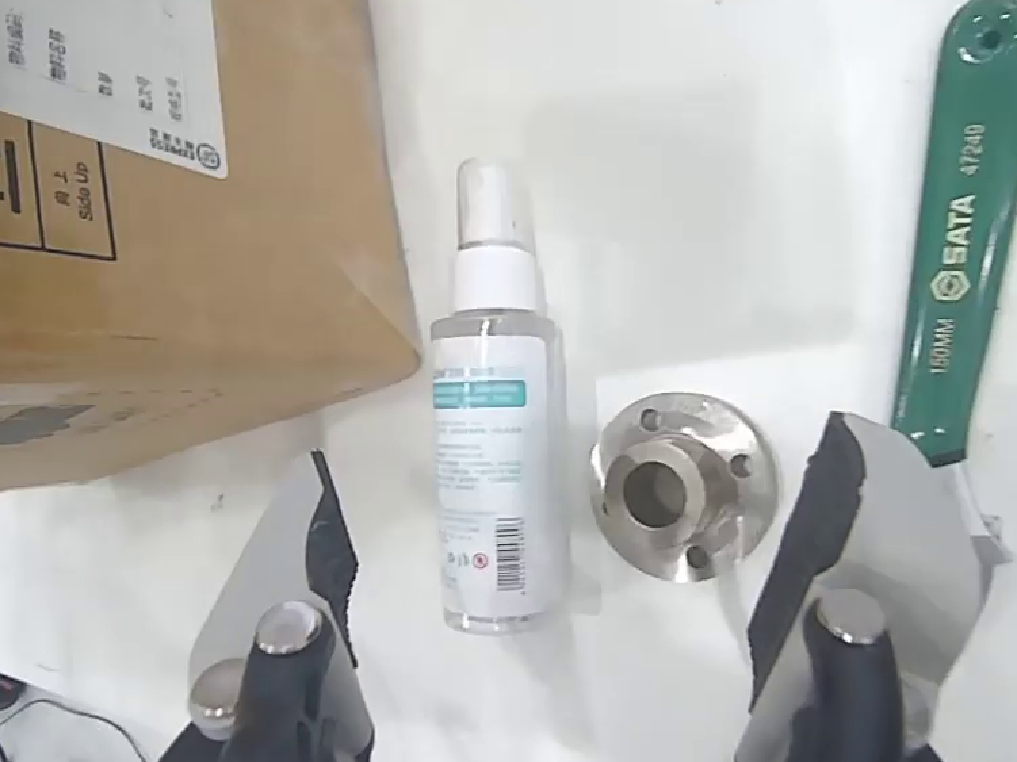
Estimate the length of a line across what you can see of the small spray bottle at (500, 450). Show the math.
Actual span ~ 14.6 cm
Edges: (492, 163), (506, 629)
Apparent span = sqrt((506 - 492)**2 + (629 - 163)**2) = 466 px
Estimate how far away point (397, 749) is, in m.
0.270
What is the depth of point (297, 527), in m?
0.105
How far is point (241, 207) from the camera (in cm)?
18.2
